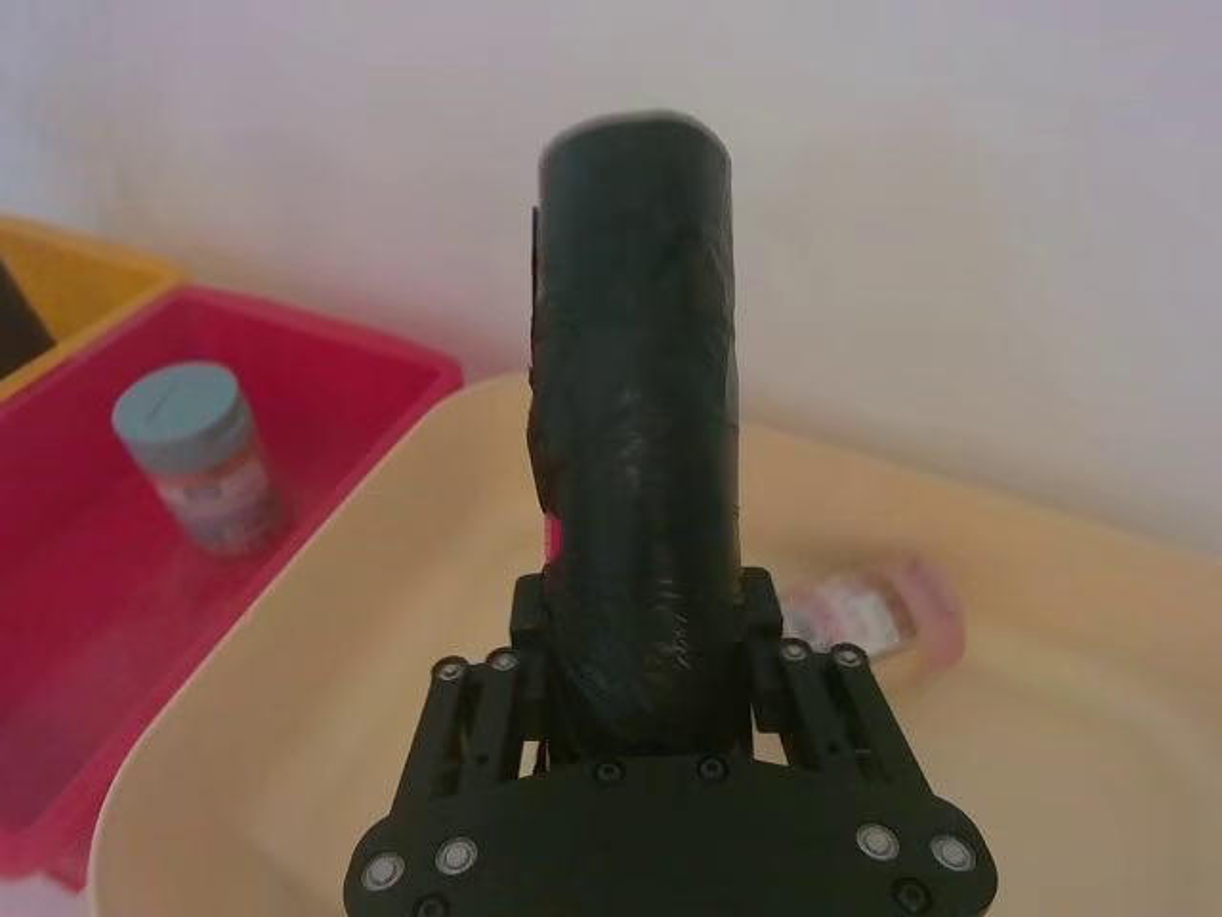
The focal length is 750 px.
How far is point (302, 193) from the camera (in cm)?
39.4
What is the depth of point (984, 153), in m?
0.239
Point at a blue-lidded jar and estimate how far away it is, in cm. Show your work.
Location: (184, 421)
Endpoints: (159, 371), (249, 551)
Size in pixels = √((249 − 159)² + (551 − 371)²) = 201 px
Actual size ≈ 8.8 cm
Distance = focal length × actual size / size in pixels = 750 × 8.8 / 201 = 32.8 cm
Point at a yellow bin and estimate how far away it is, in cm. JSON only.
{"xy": [83, 285], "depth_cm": 42.7}
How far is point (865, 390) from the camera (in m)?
0.318
